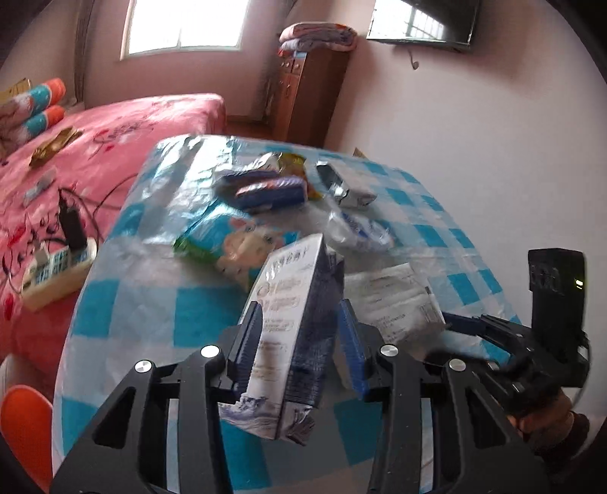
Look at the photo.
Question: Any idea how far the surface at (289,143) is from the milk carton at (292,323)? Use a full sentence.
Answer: The real-world distance between the surface at (289,143) and the milk carton at (292,323) is approximately 170.7 cm.

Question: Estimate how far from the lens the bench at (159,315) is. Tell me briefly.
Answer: The bench at (159,315) sits 15.8 cm from the camera.

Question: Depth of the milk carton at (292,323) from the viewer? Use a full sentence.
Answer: In camera coordinates, the milk carton at (292,323) has a depth of 11.6 cm.

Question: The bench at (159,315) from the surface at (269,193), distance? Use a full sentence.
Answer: From the bench at (159,315) to the surface at (269,193) it is 15.8 cm.

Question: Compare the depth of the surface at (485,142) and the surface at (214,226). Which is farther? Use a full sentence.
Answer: Between the surface at (214,226) and the surface at (485,142), the one that lies farther from the camera is the surface at (485,142).

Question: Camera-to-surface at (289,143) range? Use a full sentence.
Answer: Relative to the camera, the surface at (289,143) sits at a depth of 160.9 cm.

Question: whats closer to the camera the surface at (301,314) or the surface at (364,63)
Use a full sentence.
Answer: Between the surface at (301,314) and the surface at (364,63), the one more in the foreground is the surface at (301,314).

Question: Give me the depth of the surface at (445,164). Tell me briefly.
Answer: The surface at (445,164) sits 68.1 cm from the camera.

